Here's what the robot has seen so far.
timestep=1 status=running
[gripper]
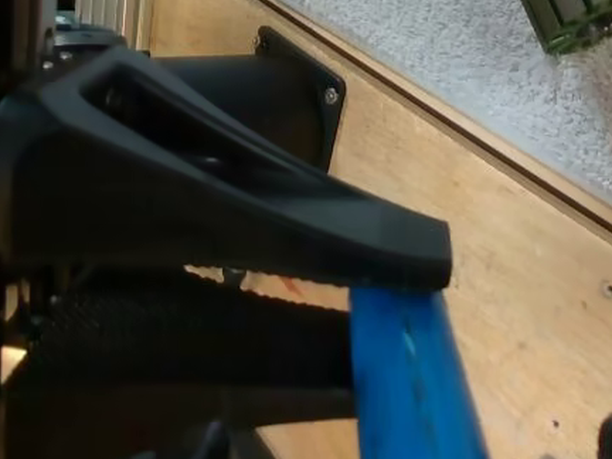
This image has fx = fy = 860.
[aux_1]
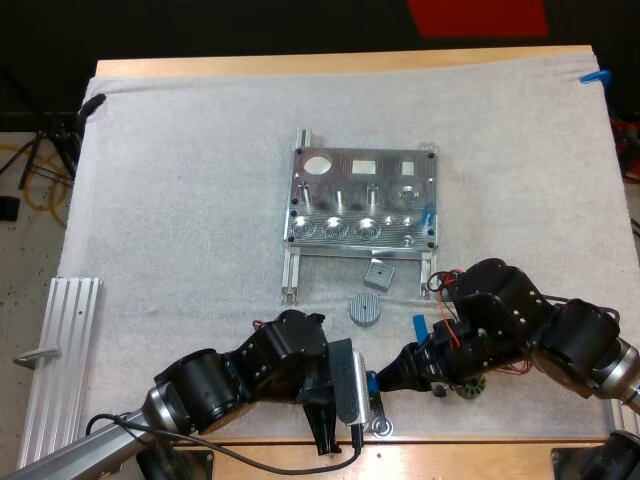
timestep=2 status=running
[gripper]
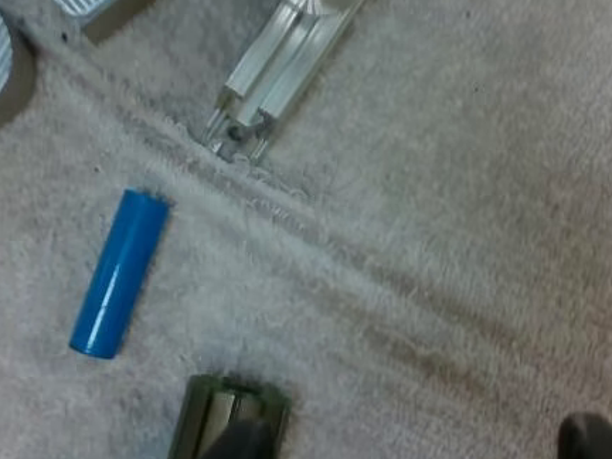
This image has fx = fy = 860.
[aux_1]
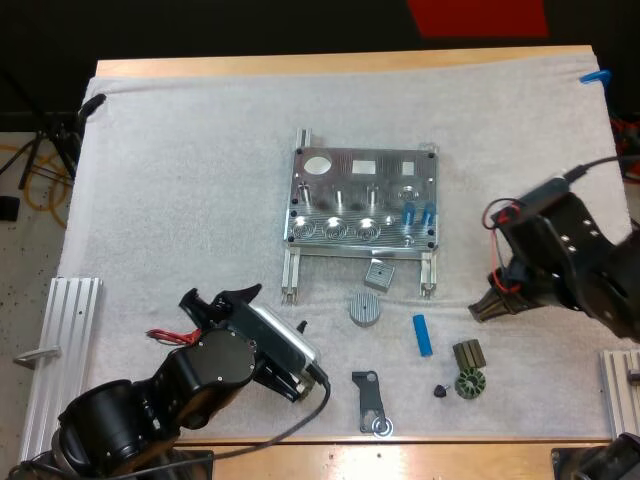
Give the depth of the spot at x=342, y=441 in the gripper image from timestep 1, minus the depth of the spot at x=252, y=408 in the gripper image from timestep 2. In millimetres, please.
175 mm
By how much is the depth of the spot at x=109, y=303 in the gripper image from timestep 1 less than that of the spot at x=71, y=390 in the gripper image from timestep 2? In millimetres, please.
183 mm
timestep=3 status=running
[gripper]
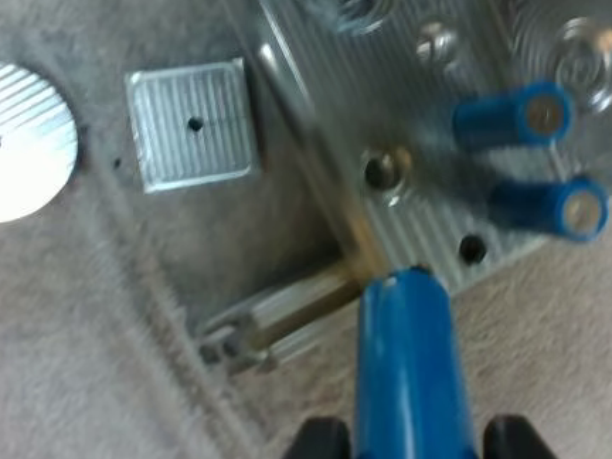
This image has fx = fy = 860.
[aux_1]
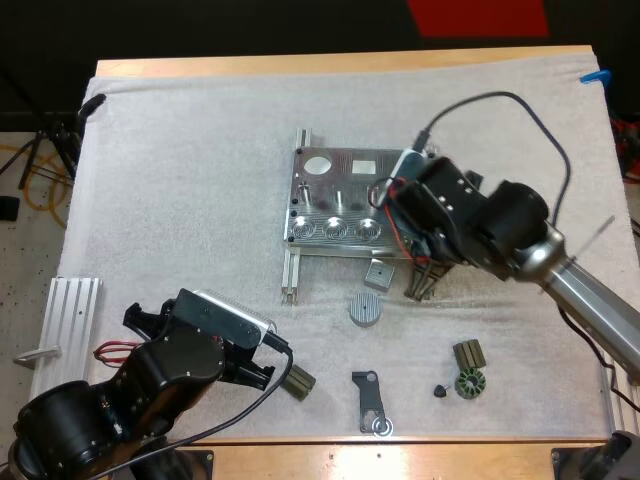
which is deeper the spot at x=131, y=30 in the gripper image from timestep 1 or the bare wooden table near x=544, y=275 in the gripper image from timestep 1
the spot at x=131, y=30 in the gripper image from timestep 1
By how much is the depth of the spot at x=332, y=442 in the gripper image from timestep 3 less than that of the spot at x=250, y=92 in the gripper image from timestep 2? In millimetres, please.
234 mm
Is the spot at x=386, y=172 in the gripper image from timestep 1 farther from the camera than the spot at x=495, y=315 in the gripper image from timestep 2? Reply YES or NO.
YES
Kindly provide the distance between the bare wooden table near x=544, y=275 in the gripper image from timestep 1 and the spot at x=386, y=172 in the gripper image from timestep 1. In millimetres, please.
~103 mm
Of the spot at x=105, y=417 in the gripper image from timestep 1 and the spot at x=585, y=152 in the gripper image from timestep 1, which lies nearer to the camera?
the spot at x=105, y=417 in the gripper image from timestep 1
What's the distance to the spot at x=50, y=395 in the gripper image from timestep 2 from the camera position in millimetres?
~348 mm
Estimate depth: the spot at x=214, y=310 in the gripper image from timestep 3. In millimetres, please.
~330 mm
